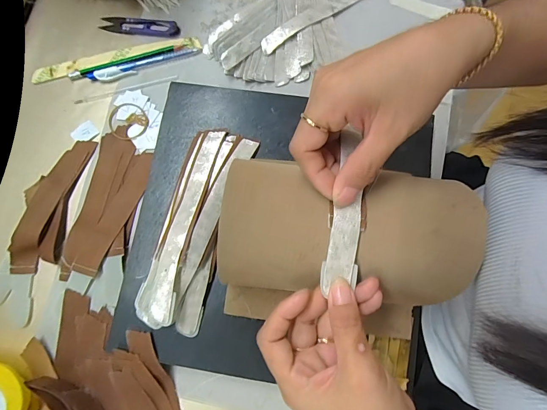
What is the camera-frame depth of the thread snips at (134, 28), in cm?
41.5
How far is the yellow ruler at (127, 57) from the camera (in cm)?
40.9
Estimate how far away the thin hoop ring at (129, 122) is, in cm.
39.3
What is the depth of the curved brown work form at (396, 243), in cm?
24.5
